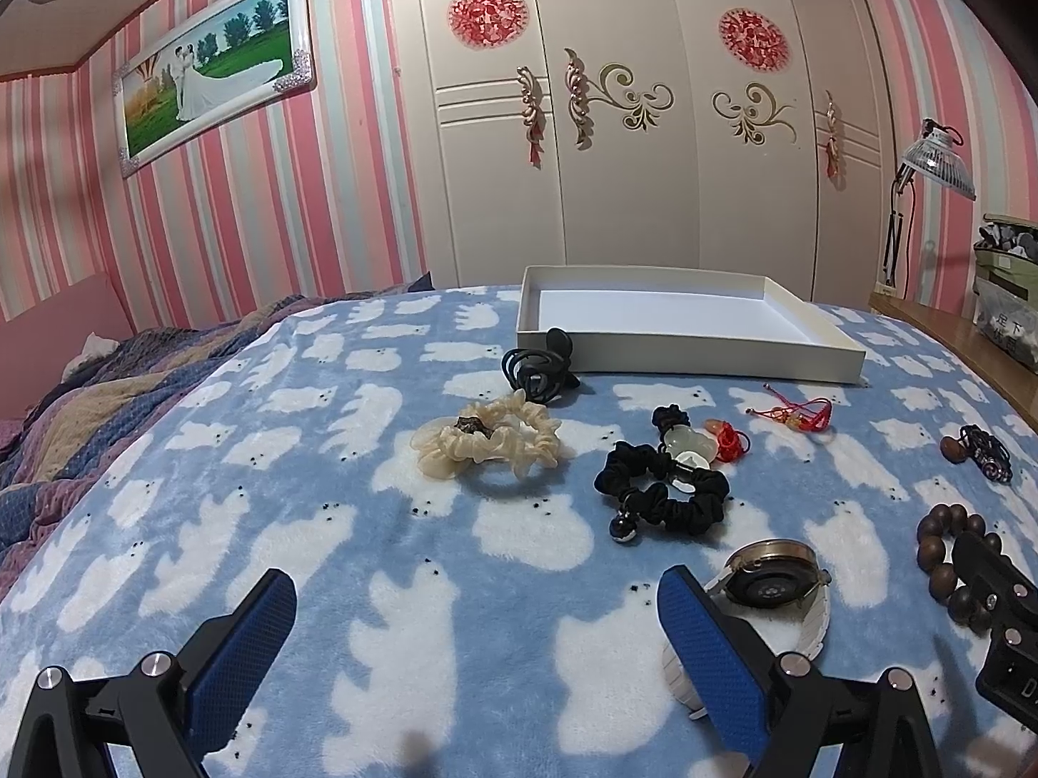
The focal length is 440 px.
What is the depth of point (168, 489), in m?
0.267
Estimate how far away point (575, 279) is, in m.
0.518
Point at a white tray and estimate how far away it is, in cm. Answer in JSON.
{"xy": [638, 321], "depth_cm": 42.5}
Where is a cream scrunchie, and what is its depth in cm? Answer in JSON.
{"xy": [444, 450], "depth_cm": 24.7}
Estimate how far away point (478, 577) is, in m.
0.191
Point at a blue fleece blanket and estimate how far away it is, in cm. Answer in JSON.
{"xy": [464, 736], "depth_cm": 13.1}
